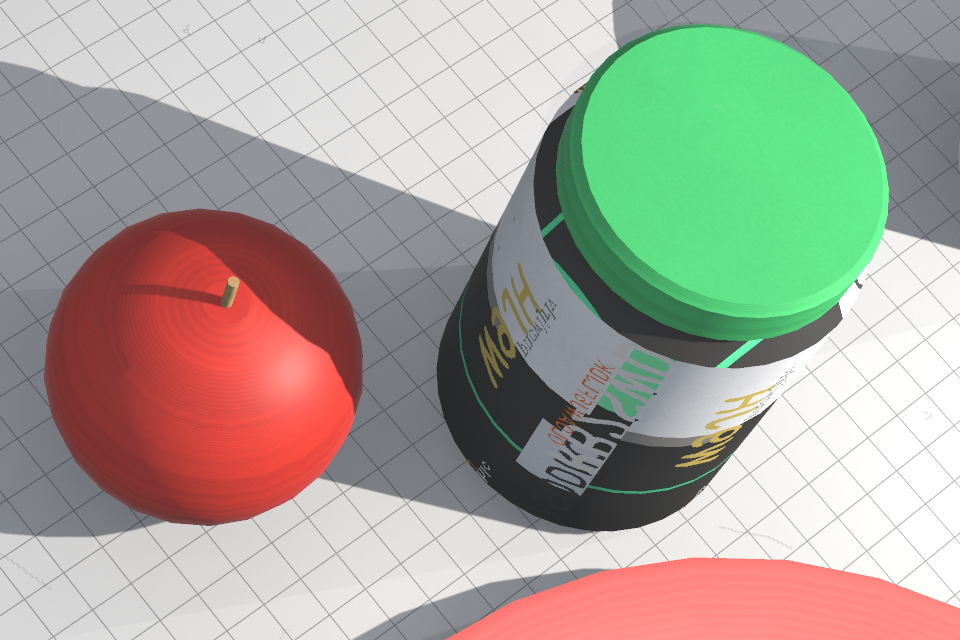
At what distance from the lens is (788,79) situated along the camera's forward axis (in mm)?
561

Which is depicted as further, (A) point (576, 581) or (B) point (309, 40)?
(B) point (309, 40)

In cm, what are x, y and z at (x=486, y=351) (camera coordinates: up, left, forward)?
(-0.7, -0.1, 59.8)

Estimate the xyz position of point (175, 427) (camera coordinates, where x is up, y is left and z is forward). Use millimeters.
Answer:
(-23, 65, 563)

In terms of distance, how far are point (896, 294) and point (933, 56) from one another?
0.252 ft

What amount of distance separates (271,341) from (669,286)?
0.091 m

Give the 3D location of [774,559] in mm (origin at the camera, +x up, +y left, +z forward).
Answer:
(-56, -69, 622)

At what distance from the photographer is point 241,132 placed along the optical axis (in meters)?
0.663

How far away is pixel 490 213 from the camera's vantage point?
2.196 ft

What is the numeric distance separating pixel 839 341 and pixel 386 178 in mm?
123

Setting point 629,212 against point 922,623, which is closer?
point 629,212

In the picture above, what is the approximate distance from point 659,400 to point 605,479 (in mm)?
44

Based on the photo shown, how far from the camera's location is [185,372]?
1.842ft

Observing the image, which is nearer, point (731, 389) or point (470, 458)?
point (731, 389)

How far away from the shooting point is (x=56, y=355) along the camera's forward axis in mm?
578

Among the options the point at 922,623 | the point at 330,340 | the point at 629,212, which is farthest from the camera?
the point at 922,623

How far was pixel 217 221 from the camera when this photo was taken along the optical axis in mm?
582

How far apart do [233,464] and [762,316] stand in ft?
0.391

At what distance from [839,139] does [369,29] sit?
0.555ft

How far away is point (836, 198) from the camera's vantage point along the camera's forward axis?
1.805 ft

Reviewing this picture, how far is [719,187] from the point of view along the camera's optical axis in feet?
1.787

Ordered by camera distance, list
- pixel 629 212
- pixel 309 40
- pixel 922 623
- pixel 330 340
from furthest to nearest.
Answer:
pixel 309 40 > pixel 922 623 > pixel 330 340 > pixel 629 212

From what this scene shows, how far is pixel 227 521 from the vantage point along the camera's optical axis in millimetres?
590
